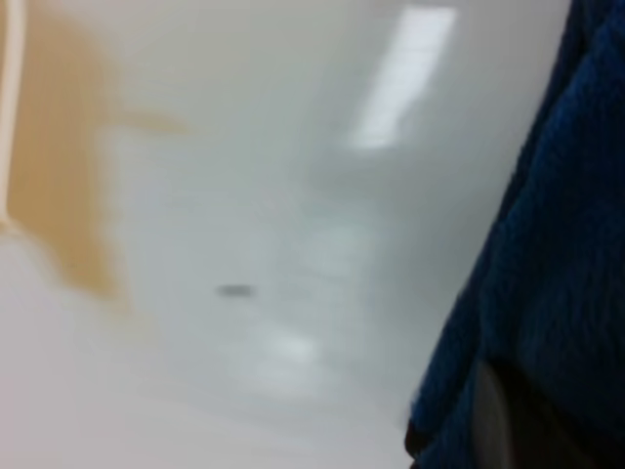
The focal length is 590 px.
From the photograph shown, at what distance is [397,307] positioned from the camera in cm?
14.3

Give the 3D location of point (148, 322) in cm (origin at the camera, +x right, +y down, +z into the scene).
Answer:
(-4.2, 2.2, 15.7)

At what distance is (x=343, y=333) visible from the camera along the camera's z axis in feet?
0.486

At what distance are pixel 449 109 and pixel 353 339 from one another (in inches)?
2.38

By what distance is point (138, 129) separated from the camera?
0.445 ft

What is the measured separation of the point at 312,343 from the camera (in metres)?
0.151

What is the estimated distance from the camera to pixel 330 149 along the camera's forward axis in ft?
0.426

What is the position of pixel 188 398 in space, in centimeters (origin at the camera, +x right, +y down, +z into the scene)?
(-3.3, 4.4, 16.5)

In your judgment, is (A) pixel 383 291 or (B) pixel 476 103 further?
(A) pixel 383 291

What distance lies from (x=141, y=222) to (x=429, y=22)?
80 millimetres

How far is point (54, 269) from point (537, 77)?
12.4cm

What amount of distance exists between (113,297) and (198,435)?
47 millimetres

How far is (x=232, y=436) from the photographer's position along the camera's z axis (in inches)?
6.61

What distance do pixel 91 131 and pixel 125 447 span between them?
95 millimetres

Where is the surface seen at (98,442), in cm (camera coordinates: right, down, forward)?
(-6.2, 6.0, 17.8)

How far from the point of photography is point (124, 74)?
0.131 metres

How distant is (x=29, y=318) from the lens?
0.163 metres

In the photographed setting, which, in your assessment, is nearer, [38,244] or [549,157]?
[549,157]

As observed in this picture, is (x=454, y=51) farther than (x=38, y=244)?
No

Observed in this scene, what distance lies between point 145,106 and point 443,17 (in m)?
0.066

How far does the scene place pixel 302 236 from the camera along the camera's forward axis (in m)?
0.139
